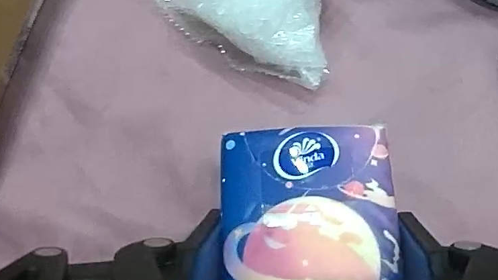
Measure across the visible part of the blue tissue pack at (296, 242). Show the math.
Physical span ≈ 4.5 cm
Endpoints: (220, 243), (398, 241)
Apparent span = √((398 - 220)² + (243 - 241)²) = 178 px
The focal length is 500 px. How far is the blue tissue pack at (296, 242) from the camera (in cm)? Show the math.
Depth = focal length × physical span / apparent span = 500 × 4.5 / 178 = 12.6 cm
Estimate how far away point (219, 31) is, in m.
0.194
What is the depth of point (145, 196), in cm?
16.4
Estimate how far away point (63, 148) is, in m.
0.170
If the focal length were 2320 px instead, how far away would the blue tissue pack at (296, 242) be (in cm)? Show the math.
Depth = focal length × physical span / apparent span = 2320 × 4.5 / 178 = 58.7 cm
